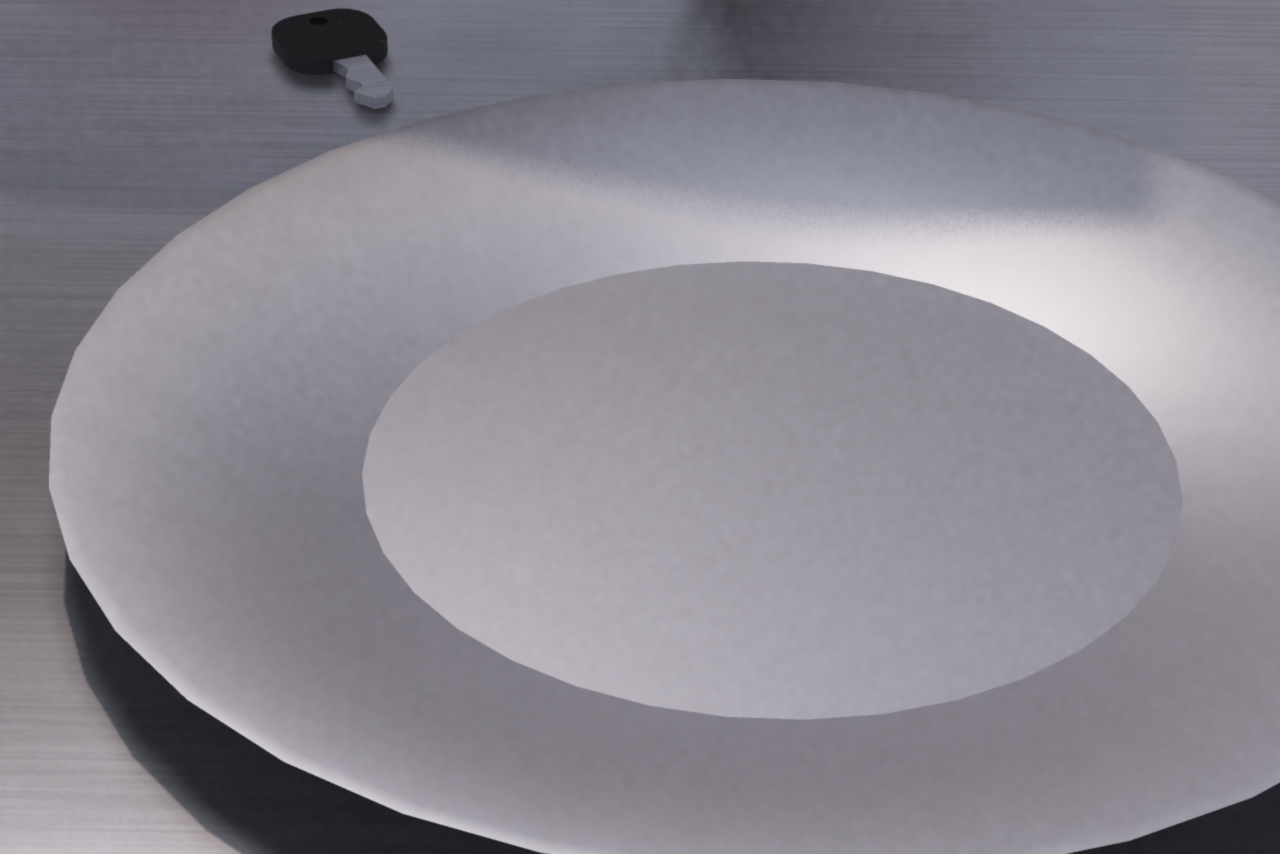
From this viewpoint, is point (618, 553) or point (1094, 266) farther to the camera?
point (1094, 266)

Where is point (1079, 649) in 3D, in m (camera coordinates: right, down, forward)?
(0.070, 0.036, 0.527)

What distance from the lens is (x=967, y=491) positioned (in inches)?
22.24

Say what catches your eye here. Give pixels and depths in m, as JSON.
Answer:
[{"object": "plate", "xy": [711, 473], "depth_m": 0.569}]

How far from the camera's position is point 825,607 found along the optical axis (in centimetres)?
53.6

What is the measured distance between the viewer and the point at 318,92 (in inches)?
27.39

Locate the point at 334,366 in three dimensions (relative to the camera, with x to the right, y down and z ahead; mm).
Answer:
(-55, -11, 590)

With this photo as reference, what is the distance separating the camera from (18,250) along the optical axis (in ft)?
2.095

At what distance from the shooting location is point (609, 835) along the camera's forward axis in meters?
0.470

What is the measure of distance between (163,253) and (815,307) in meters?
0.121

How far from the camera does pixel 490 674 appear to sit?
516 millimetres

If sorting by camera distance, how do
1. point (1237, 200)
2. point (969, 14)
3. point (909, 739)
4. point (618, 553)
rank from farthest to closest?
point (969, 14)
point (1237, 200)
point (618, 553)
point (909, 739)

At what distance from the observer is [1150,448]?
57.7 cm

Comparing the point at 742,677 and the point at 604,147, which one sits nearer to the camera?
the point at 742,677

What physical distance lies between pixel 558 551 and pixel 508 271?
0.089 metres

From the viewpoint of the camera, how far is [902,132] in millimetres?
653

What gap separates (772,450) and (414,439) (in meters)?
0.063

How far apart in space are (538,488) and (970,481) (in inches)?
2.93
